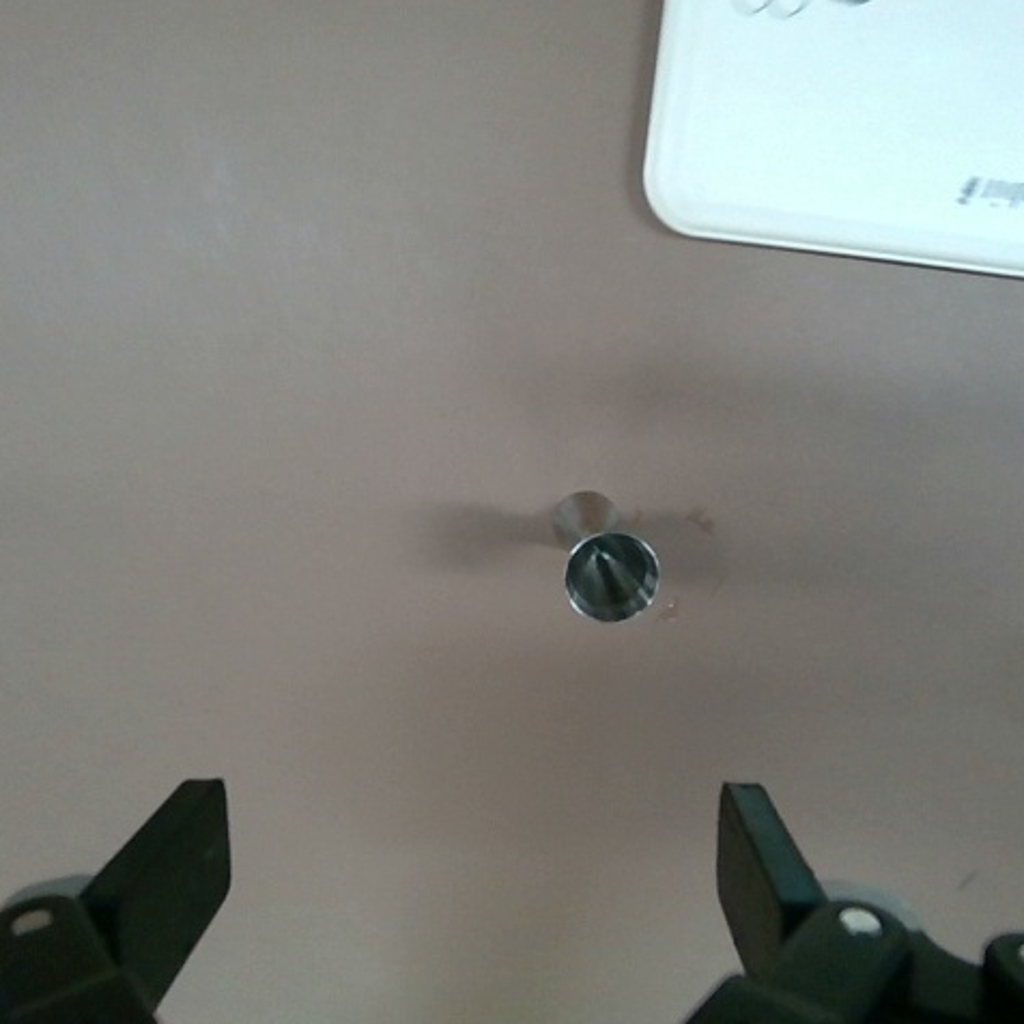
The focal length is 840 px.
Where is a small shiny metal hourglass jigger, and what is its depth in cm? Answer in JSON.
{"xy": [612, 566], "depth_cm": 42.1}
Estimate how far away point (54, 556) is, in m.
0.508
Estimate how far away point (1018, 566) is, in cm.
54.7
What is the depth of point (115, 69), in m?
0.446
